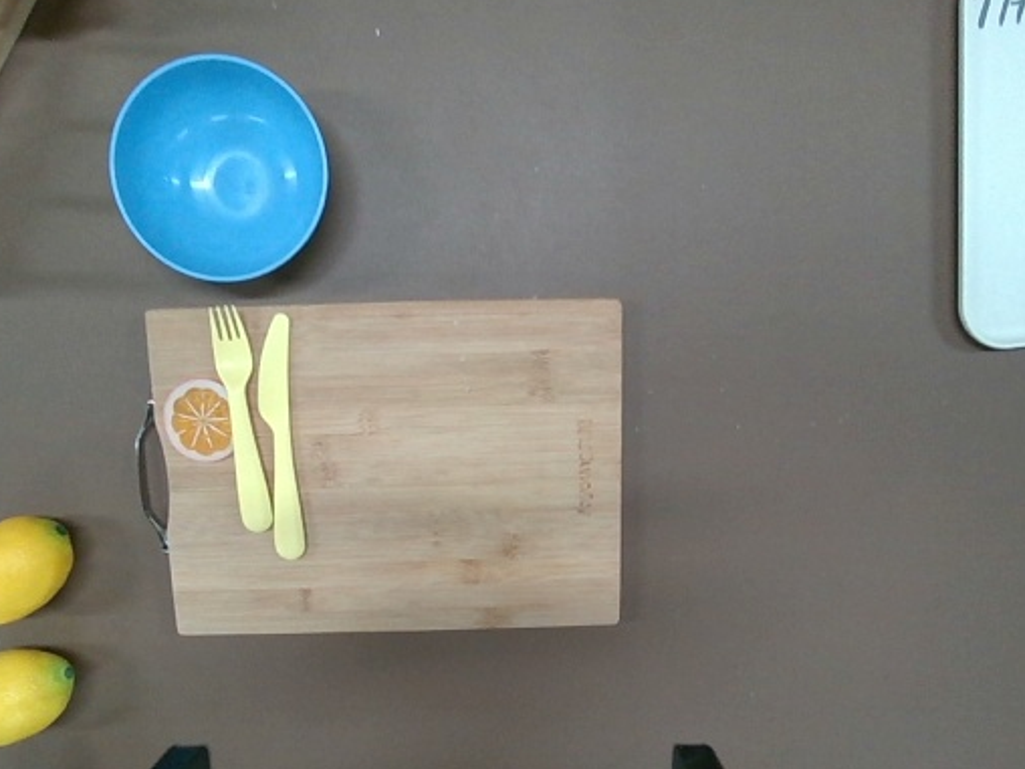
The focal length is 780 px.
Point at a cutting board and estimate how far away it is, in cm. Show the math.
Location: (426, 481)
Opposite edges: (166, 470), (620, 462)
Apparent span = √((620 - 166)² + (470 - 462)²) = 454 px
Physical span ≈ 32.2 cm
Depth = focal length × physical span / apparent span = 780 × 32.2 / 454 = 55.3 cm
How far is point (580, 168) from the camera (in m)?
0.535
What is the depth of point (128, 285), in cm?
54.2
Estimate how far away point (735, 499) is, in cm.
57.8
